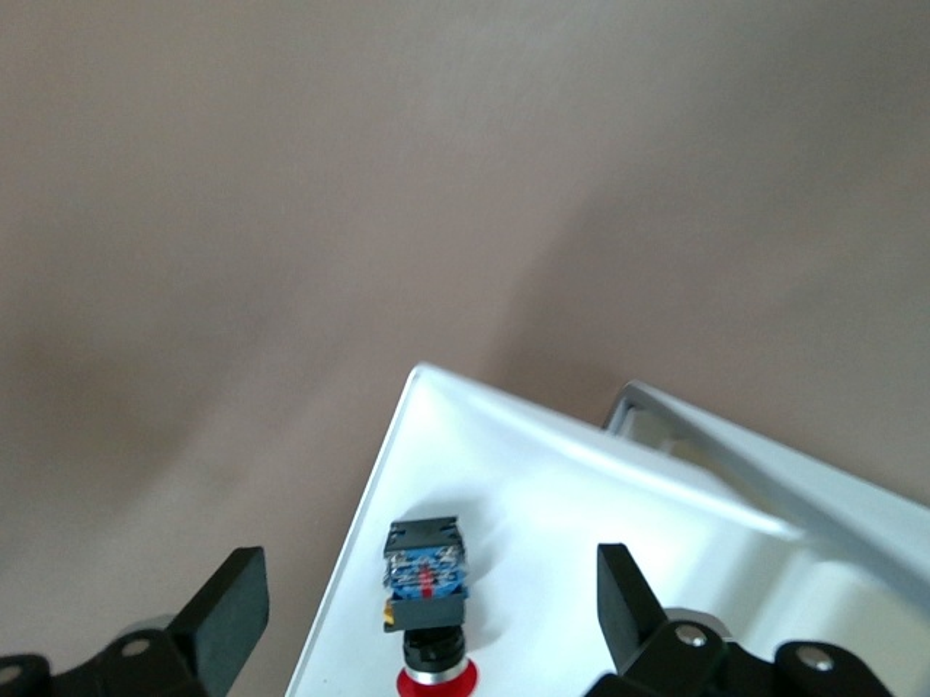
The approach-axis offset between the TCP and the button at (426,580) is 78 millimeters.
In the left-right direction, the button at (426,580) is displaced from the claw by 7 millimeters left.
